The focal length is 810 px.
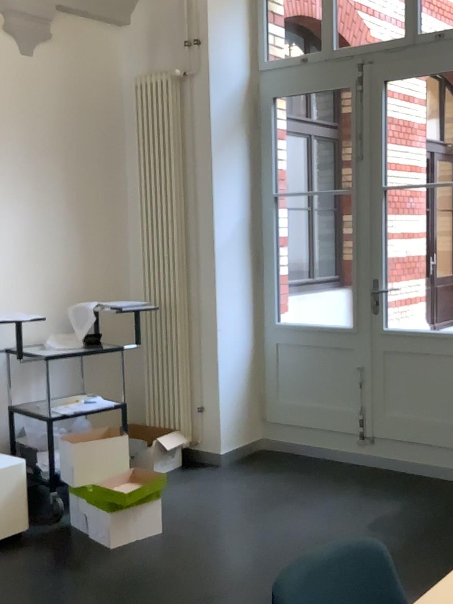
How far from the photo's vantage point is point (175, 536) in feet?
13.8

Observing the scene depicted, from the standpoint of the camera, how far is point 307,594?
1.62 metres

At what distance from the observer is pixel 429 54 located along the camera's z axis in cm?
448

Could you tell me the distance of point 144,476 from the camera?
14.4 ft

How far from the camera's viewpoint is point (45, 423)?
15.5 ft

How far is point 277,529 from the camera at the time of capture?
14.0ft

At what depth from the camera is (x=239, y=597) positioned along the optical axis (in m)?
3.45

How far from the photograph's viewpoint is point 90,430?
14.9 ft
